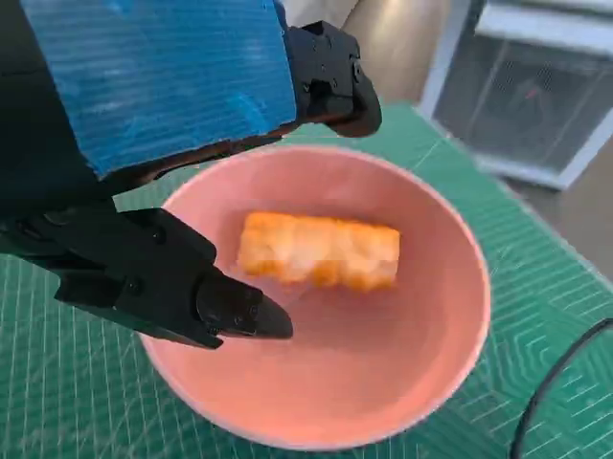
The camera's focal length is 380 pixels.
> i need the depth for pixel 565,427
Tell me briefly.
Depth: 247 mm.
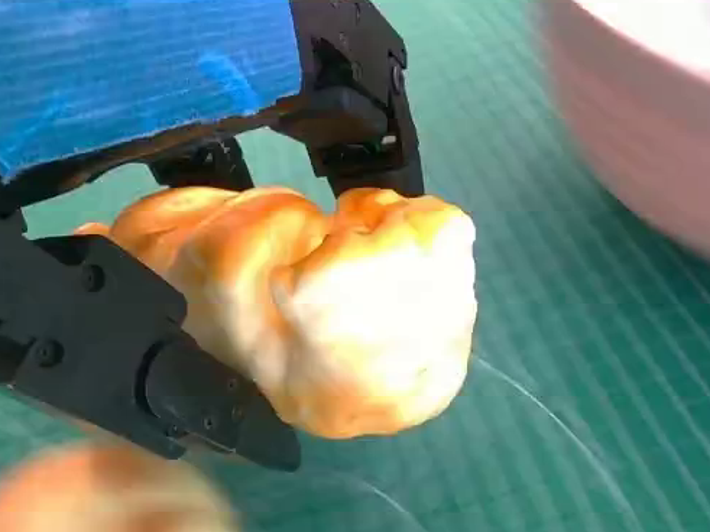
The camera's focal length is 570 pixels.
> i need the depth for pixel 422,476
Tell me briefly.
Depth: 170 mm.
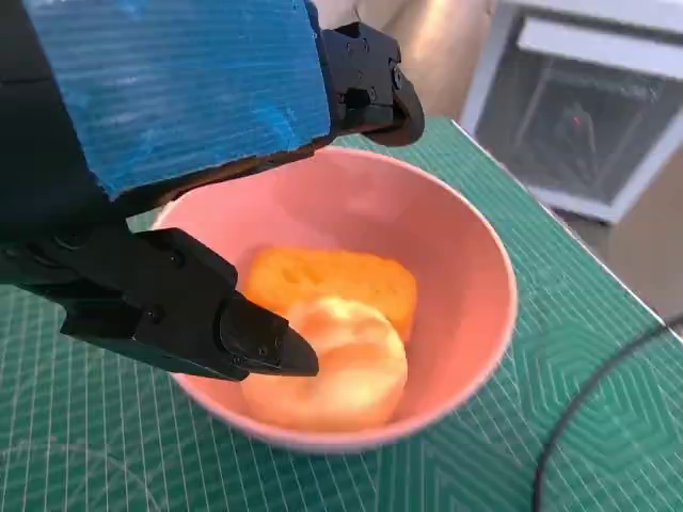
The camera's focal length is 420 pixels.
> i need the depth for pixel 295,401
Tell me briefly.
Depth: 193 mm.
